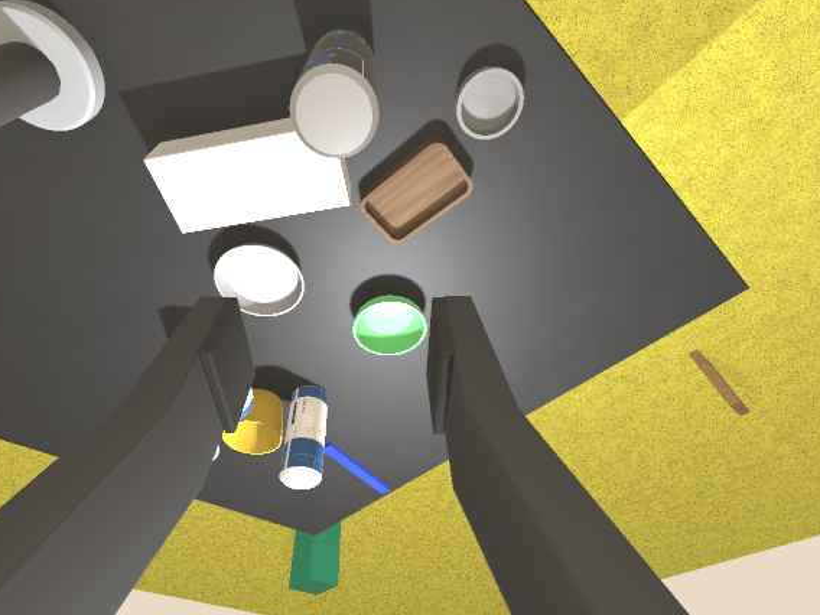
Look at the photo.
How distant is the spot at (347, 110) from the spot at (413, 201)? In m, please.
0.19
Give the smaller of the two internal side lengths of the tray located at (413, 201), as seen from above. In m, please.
0.06
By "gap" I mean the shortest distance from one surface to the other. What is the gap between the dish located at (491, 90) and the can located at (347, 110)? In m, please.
0.07
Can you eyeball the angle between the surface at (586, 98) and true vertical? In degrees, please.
89
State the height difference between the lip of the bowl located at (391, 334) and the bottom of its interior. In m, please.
0.02
